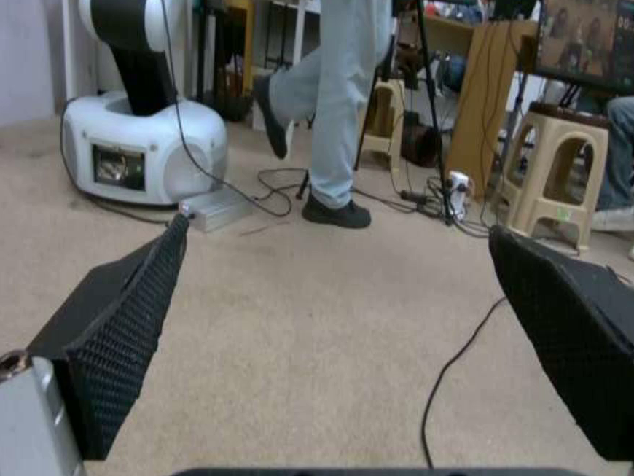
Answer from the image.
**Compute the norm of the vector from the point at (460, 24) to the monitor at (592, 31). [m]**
0.87

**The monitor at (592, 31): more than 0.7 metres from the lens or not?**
Yes

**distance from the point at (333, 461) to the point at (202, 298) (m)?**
0.45

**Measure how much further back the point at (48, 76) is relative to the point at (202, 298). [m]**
0.97

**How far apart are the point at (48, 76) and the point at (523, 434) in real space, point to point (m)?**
2.35

